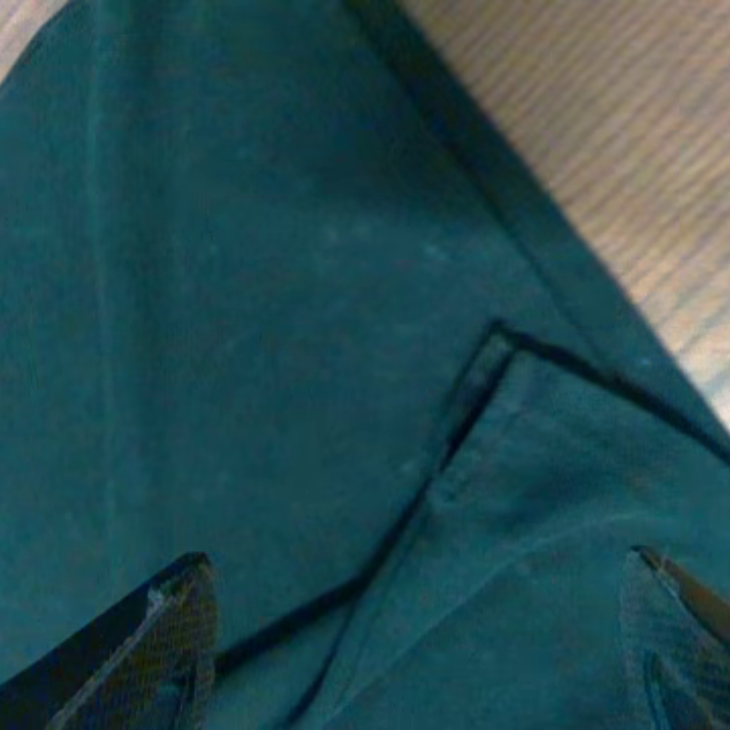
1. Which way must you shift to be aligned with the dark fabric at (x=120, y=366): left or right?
That's left.
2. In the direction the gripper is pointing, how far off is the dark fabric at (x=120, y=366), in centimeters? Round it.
About 14 cm, forward only.
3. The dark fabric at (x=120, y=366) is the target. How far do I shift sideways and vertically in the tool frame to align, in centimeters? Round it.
The gripper should go 10 cm to the left and 3 cm down.
